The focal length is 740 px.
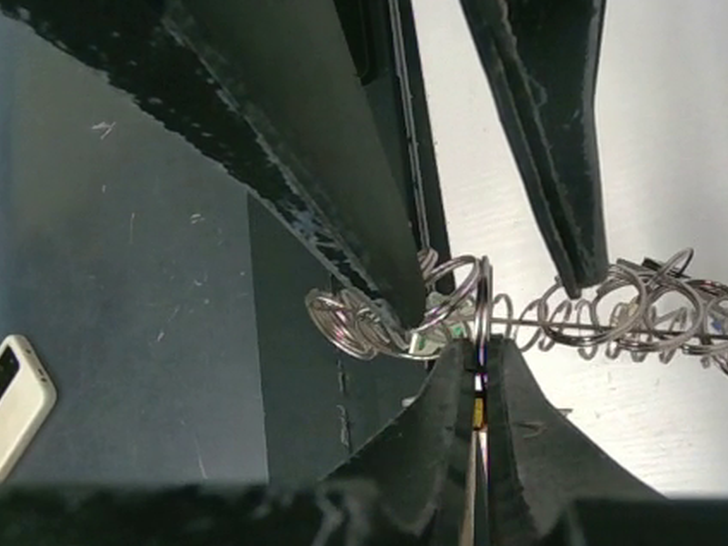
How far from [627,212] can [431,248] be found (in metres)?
0.137

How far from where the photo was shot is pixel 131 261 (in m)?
0.605

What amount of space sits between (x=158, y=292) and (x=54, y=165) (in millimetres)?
182

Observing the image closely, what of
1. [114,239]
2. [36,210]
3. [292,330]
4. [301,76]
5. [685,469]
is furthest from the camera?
[36,210]

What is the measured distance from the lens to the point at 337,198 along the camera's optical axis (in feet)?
0.361

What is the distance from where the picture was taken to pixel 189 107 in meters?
0.093

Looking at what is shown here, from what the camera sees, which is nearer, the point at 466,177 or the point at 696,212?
the point at 696,212

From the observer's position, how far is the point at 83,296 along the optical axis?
0.636 metres

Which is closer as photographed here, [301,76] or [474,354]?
[301,76]

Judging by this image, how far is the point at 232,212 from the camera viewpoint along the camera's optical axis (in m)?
0.545

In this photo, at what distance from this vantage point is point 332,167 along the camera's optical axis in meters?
0.111

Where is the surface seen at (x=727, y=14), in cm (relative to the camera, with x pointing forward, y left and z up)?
(35.2, -18.5, 13.3)

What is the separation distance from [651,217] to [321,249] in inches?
11.59

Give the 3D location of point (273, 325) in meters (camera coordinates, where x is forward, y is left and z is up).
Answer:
(0.509, 0.057, -0.035)

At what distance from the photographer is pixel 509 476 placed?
7.9cm

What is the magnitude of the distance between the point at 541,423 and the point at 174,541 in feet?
0.232

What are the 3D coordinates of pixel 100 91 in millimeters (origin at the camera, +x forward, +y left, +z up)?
(655, 214, 150)

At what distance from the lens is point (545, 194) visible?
105mm

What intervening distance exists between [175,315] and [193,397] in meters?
0.063

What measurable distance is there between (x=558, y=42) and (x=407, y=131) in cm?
38.3

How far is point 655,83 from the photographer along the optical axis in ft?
1.217

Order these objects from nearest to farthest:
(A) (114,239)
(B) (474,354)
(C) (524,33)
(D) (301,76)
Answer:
(C) (524,33), (D) (301,76), (B) (474,354), (A) (114,239)

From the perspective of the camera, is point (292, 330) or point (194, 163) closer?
point (292, 330)
